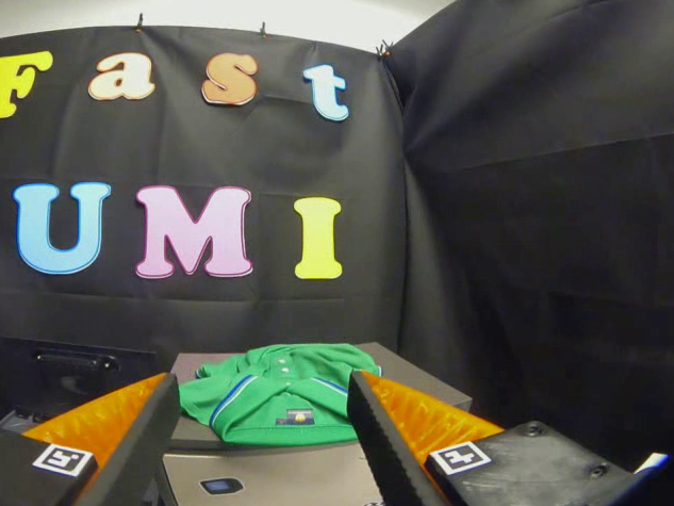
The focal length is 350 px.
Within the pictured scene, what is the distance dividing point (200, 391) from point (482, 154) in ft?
2.952

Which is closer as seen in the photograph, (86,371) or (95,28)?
(86,371)

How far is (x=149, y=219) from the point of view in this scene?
2.974ft

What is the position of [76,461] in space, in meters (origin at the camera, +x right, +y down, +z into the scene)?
(-0.062, 0.065, 0.054)

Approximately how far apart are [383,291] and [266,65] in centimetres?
104.5

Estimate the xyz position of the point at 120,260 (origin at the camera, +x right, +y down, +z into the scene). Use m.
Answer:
(-0.611, 0.033, 0.860)

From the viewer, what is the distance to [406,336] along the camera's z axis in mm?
1160

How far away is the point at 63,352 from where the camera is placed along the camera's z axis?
0.476m

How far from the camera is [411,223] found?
1178 millimetres

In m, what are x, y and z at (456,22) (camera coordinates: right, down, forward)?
(0.438, -0.820, 0.840)

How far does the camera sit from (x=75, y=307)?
78.0cm

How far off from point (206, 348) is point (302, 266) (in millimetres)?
421

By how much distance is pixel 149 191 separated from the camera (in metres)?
0.911

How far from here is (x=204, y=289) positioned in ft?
3.179

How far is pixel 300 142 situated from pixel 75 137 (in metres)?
0.766

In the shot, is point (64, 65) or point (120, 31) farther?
point (120, 31)

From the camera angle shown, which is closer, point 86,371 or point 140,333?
point 86,371

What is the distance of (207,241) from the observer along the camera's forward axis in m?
0.984

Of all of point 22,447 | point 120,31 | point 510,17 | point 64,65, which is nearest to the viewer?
point 22,447

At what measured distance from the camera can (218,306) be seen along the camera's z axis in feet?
3.224

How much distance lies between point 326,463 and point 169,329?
75.7cm

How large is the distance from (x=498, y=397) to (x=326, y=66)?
4.767ft

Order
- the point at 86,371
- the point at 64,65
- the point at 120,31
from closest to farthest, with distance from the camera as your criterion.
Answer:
the point at 86,371, the point at 64,65, the point at 120,31
